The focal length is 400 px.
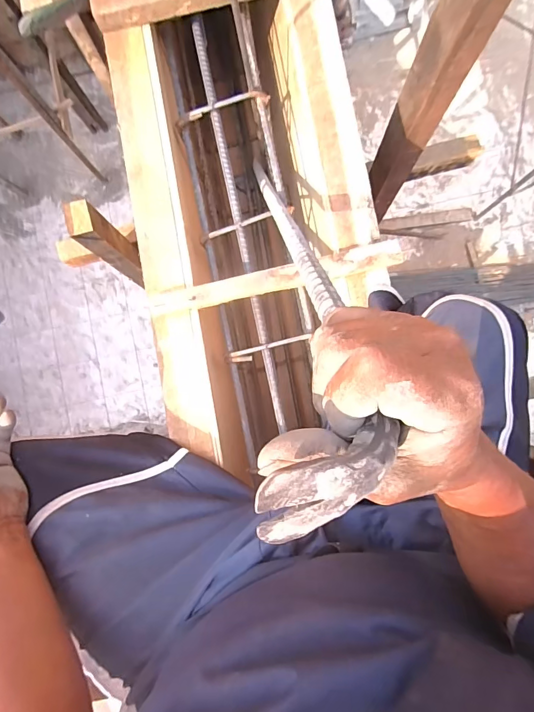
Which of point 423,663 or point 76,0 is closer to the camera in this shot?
point 423,663

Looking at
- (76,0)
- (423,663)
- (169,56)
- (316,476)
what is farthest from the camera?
(169,56)

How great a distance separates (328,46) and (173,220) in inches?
12.78

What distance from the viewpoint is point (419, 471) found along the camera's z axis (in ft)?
0.591

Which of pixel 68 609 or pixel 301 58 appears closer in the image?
pixel 68 609

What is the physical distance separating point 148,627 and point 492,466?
1.240 feet

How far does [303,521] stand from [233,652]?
0.193 meters

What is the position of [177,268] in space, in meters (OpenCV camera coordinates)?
(-0.127, -0.125, 0.563)

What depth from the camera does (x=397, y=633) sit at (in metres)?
0.269

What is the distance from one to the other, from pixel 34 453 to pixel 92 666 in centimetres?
23.8

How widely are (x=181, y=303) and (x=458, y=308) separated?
352 mm

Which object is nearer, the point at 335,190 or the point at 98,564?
the point at 98,564

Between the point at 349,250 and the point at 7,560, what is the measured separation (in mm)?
524

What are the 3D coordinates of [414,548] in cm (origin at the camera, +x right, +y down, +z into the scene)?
(14.1, 18.4, 37.9)

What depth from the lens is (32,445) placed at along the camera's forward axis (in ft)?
1.570

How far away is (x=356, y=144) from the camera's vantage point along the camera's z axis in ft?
1.794

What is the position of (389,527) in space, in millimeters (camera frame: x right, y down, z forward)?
(121, 169, 391)

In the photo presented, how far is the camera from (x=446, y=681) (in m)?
0.228

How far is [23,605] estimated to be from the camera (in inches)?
14.71

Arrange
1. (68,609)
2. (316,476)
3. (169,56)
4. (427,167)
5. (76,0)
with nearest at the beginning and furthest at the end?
(316,476)
(68,609)
(76,0)
(169,56)
(427,167)

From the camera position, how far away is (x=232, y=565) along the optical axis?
0.395m

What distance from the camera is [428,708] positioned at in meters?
0.217

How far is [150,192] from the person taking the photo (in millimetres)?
561
